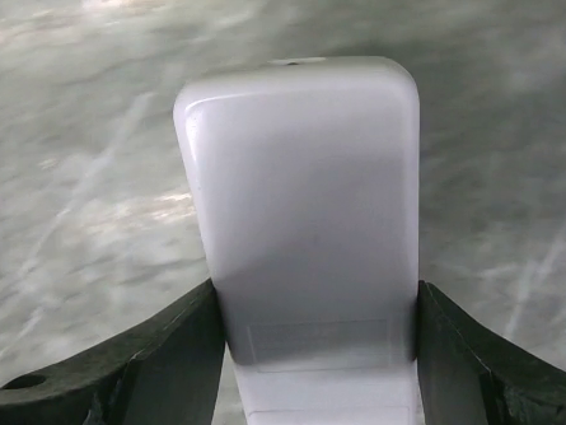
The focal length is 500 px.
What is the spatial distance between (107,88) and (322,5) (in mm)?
76

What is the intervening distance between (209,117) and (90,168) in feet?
0.292

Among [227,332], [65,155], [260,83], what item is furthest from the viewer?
[65,155]

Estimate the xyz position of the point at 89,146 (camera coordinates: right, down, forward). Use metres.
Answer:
(-0.067, -0.023, 0.183)

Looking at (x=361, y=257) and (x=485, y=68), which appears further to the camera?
(x=485, y=68)

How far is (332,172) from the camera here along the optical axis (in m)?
0.115

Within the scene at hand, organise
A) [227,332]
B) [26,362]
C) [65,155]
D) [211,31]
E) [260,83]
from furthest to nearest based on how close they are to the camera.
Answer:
[26,362]
[65,155]
[211,31]
[227,332]
[260,83]

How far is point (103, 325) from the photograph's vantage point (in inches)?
8.42

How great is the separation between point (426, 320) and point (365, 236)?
25 millimetres

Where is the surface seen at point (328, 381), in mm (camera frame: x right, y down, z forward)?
(13, 49, 142)

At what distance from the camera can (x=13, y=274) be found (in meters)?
0.210

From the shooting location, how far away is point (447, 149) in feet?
0.537

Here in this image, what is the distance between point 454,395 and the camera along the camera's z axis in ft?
0.287

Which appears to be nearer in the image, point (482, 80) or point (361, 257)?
point (361, 257)

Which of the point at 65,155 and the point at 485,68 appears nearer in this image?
the point at 485,68

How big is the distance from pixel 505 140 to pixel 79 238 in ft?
0.522

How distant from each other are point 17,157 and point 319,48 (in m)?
0.115

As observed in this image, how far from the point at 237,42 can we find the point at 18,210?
106 millimetres

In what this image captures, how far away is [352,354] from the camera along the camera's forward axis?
0.137m

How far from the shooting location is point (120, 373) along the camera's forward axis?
0.083 m

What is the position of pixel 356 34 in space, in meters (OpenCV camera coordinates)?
(0.023, -0.055, 0.154)

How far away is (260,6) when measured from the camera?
0.156 m

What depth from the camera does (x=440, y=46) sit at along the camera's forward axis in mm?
152
